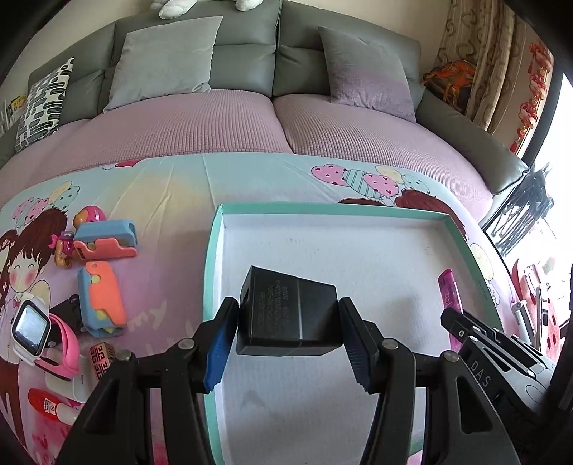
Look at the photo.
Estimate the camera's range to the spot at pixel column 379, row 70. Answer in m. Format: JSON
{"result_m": 0.589}
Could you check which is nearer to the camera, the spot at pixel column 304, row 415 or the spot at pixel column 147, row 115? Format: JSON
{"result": "spot at pixel column 304, row 415"}
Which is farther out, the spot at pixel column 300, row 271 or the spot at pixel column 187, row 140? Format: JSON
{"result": "spot at pixel column 187, row 140"}
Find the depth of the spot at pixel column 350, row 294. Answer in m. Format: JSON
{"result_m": 0.187}
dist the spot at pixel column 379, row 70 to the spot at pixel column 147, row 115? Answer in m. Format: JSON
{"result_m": 0.820}
